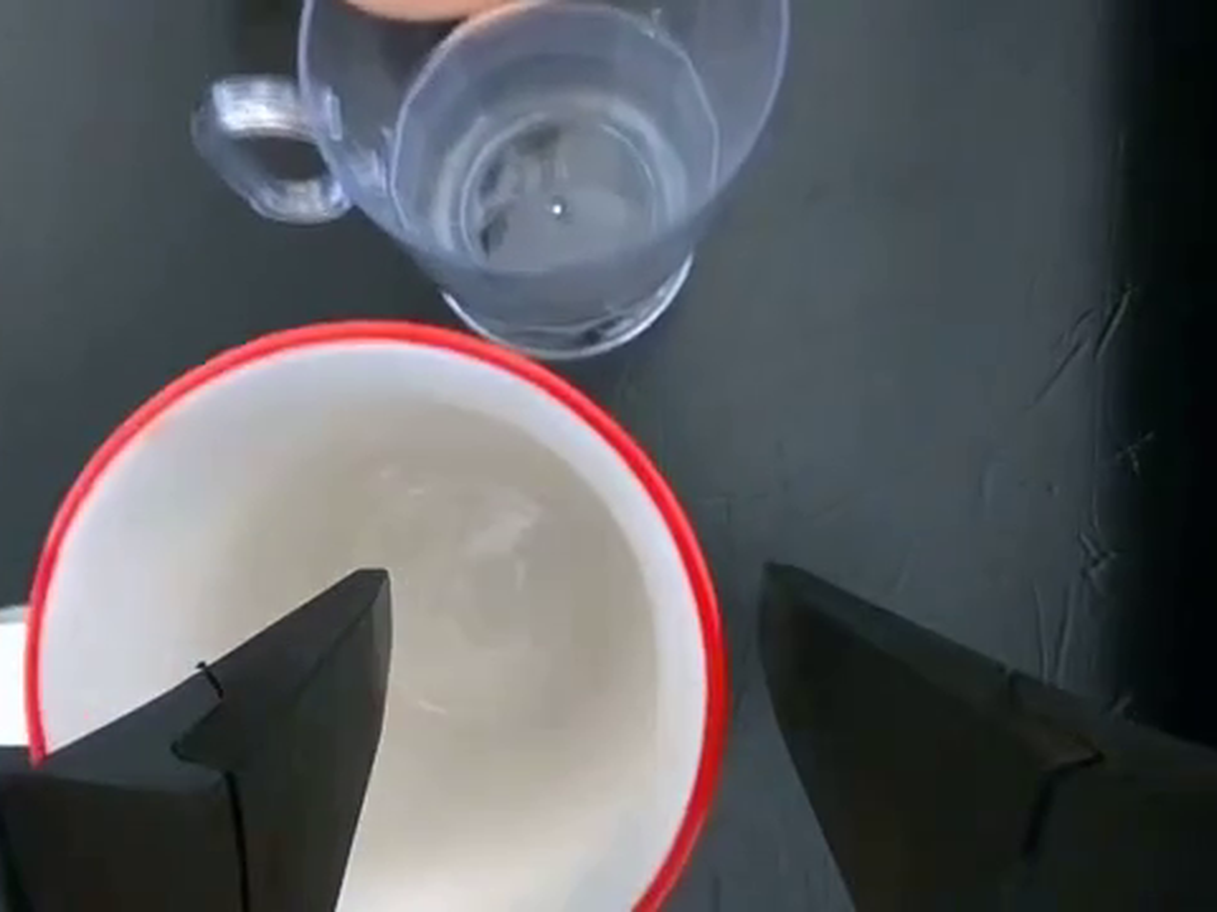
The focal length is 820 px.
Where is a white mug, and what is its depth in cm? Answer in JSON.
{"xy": [368, 444], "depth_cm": 12.0}
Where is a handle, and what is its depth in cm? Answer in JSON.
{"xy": [249, 110], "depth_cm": 13.2}
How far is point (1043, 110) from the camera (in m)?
0.19
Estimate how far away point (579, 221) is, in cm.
18.8
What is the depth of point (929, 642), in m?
0.08
